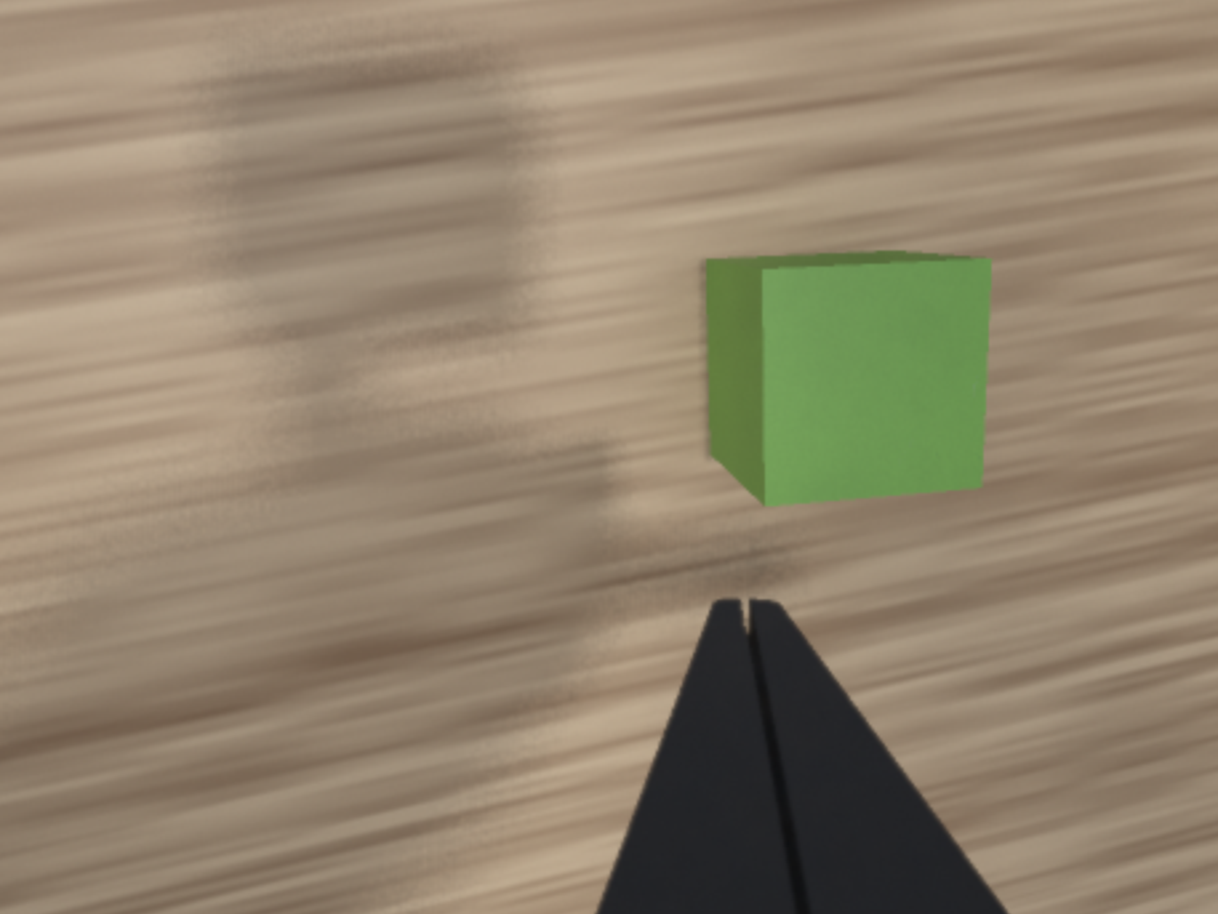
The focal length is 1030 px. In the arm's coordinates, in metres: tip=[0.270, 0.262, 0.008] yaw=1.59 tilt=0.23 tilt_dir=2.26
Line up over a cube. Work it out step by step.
Cube: at (848, 374)
Spot straight below the gripper: (615, 438)
Gap right in the picture ≈ 0.031 m
Gap up in the picture ≈ 0.017 m
Picture right, in the arm's axes = (cos(yaw), sin(yaw)) = (cos(1.59), sin(1.59)) = (-0.019, 1.000)
Picture up, in the arm's axes = (-sin(yaw), cos(yaw)) = (-1.000, -0.019)
Move = gap right · picture right + gap up · picture up = 0.031 · (-0.019, 1.000) + 0.017 · (-1.000, -0.019) = (-0.018, 0.031) m
New position = tip + move = (0.270, 0.262) + (-0.018, 0.031) = (0.252, 0.293) m
Distance to move = √((-0.018)² + 0.031²) = 0.036 m
Lined up already (within 0.02 m)? 0.036 ≥ 0.02, so no
